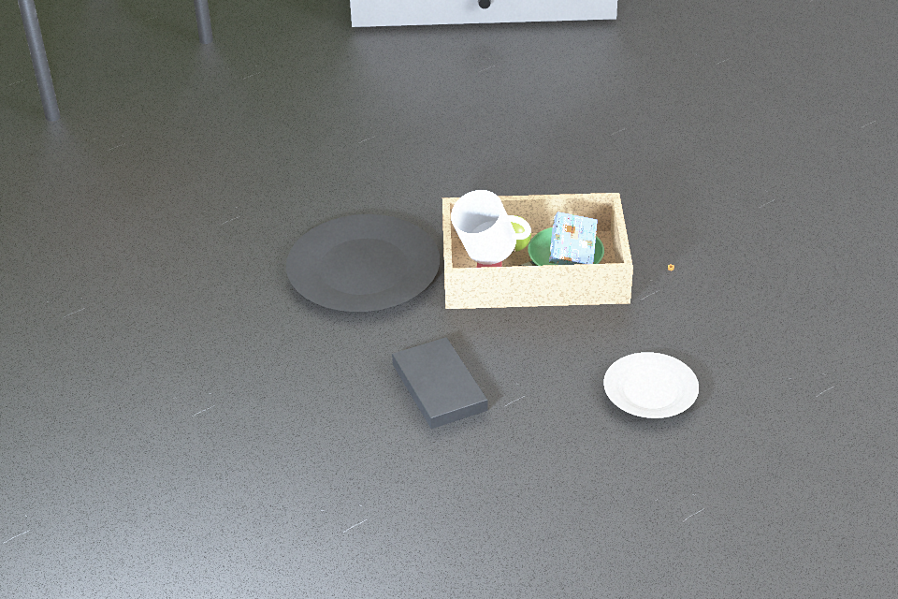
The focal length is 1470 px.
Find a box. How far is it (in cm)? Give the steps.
Pixel: (572, 240)
Edges: (570, 264), (576, 215)
Span in pixels = √((576 - 570)² + (264 - 215)²) = 49 px
Actual span ≈ 8.5 cm
Distance from the camera = focal length × actual span / span in pixels = 1470 × 8.5 / 49 = 255.0 cm
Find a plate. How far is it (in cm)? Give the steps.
Pixel: (651, 385)
Edges: (604, 385), (698, 385)
Span in pixels = 698 - 604 = 94 px
Actual span ≈ 14.1 cm
Distance from the camera = focal length × actual span / span in pixels = 1470 × 14.1 / 94 = 220.5 cm
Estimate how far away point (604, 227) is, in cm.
252.6
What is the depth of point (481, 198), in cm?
237.8
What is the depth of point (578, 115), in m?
2.806
